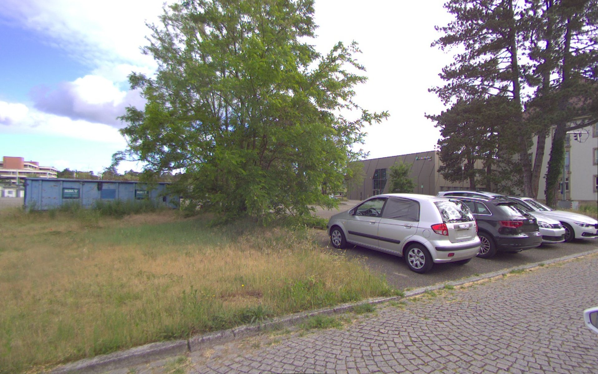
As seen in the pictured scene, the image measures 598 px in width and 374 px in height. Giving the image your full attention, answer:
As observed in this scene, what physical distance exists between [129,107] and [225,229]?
6.88m

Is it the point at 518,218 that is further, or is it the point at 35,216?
the point at 35,216

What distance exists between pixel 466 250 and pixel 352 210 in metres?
2.63

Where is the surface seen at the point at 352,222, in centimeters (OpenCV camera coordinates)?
(126, 79, 756)

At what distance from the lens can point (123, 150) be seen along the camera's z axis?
1201cm

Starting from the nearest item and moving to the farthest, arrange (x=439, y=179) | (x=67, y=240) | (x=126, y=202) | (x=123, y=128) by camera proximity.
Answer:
(x=67, y=240) → (x=123, y=128) → (x=126, y=202) → (x=439, y=179)

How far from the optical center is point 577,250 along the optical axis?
867 cm

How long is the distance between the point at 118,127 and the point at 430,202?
11.9m

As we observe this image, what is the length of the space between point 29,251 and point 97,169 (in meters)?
10.5

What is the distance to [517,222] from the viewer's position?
23.9 feet

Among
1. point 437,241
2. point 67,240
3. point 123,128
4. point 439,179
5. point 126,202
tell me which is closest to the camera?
point 437,241

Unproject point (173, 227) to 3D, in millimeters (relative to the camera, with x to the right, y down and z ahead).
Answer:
(-3985, 1138, 9550)

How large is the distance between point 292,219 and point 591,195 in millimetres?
49502

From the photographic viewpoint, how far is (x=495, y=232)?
24.0 ft

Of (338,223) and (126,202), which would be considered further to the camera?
(126,202)

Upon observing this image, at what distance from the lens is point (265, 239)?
7.87 m

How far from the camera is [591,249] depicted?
899 centimetres

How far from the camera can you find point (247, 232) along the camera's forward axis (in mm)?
8814

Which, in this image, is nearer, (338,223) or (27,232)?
(338,223)

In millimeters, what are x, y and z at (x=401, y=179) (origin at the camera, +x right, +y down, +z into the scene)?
(16743, -1571, 50958)

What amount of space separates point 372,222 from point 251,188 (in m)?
3.11

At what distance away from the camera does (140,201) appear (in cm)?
1395

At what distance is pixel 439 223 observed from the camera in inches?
230
